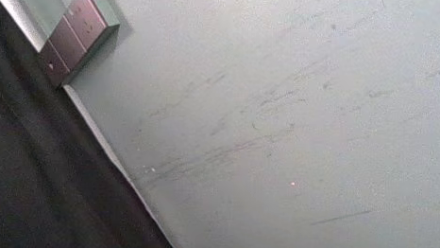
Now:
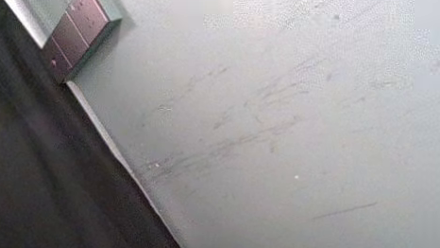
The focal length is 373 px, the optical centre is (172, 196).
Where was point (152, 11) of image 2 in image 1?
[150, 17]
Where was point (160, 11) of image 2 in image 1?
[158, 18]
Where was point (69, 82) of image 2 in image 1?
[66, 86]
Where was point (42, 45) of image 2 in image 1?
[39, 49]
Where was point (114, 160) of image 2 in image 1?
[111, 164]
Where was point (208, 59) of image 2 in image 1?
[205, 65]
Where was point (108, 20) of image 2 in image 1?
[106, 25]
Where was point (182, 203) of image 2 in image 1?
[178, 208]
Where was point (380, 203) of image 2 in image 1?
[374, 210]
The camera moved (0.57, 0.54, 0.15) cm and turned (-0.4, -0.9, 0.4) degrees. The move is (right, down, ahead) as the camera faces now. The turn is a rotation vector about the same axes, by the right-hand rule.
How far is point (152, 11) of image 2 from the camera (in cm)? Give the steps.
Same point in image 1: (150, 17)
Lens distortion: small
Without the rotation = (150, 17) rotated by (0.4, 0.9, -0.4) degrees = (155, 14)
Disparity in x = 155 - 152 = 3 px, too small to triangulate
Depth by eye ~ 68.3 cm
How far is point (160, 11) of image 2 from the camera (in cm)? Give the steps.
Same point in image 1: (158, 18)
Lens distortion: small
Without the rotation = (158, 18) rotated by (0.4, 0.9, -0.4) degrees = (163, 15)
Disparity in y = 15 - 11 = 4 px, too small to triangulate
Depth by eye ~ 67.4 cm
